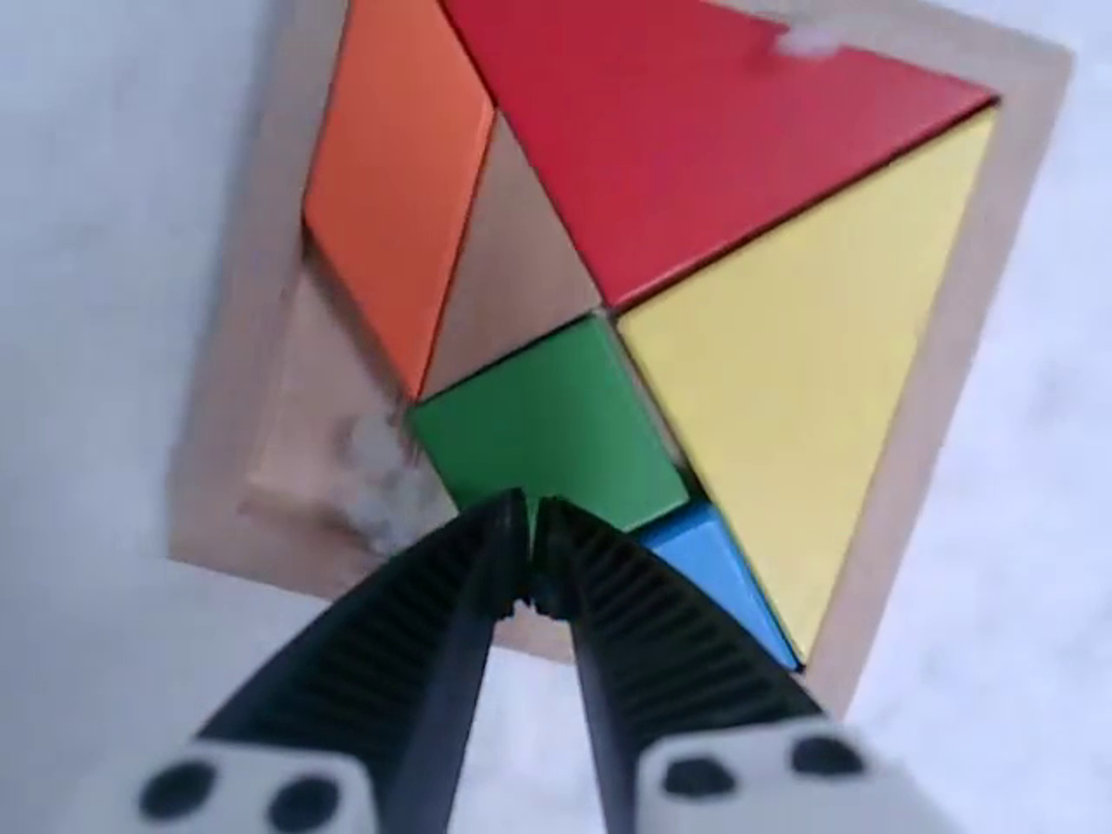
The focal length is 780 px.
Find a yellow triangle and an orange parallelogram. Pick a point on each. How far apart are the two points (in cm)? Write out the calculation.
Yellow triangle: at (817, 346), depth: about 12.4 cm
Orange parallelogram: at (395, 176), depth: about 11.9 cm
Offset across the image: about 7.0 cm
Depth offset = 12.4 - 11.9 = 0.5 cm
Straight-line distance = sqrt(offset across the image^2 + depth offset^2) = sqrt(7.0^2 + 0.5^2) = 7.0 cm
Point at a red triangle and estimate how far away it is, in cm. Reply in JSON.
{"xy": [695, 124], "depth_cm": 11.9}
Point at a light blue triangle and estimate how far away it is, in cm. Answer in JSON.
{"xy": [723, 567], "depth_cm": 12.8}
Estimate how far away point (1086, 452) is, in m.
0.135
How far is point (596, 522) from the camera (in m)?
0.118
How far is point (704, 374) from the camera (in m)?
0.124
